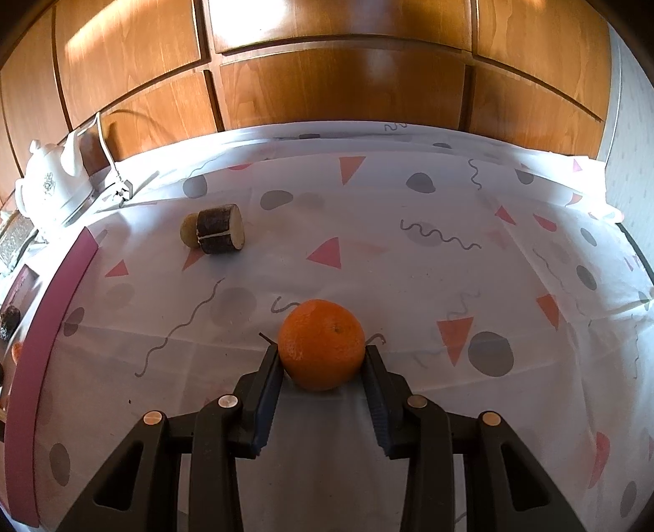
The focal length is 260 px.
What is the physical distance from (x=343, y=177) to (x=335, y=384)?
19.0 cm

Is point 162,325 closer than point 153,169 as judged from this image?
Yes

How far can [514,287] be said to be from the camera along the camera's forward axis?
0.15 m

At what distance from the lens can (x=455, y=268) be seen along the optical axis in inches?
6.40

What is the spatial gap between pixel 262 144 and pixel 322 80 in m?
0.13

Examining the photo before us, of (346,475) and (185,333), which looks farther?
(185,333)

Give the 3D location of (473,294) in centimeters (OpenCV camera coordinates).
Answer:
(9.5, 1.7, 14.6)

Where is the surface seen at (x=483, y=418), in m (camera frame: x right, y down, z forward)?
(0.051, 0.048, 0.060)

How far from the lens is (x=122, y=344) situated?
0.12 meters

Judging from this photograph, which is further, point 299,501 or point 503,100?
point 503,100

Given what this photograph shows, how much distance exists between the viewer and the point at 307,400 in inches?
4.22

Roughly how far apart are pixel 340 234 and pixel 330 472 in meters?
0.15

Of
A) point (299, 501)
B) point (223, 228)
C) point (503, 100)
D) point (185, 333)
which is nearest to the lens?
point (299, 501)

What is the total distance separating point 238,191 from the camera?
23.6cm

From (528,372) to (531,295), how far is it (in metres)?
0.06

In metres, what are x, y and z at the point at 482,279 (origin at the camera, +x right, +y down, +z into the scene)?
(0.107, 0.007, 0.155)

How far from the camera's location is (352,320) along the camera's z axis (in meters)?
0.11

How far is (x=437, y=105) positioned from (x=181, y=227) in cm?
37.8

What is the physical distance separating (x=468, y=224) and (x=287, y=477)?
0.724 ft

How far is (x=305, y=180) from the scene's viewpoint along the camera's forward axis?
0.772 feet

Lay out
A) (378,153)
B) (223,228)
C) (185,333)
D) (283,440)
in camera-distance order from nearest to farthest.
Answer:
(283,440) → (185,333) → (223,228) → (378,153)

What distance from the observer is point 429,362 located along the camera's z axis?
11.7cm

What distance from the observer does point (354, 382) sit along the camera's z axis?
0.370 feet
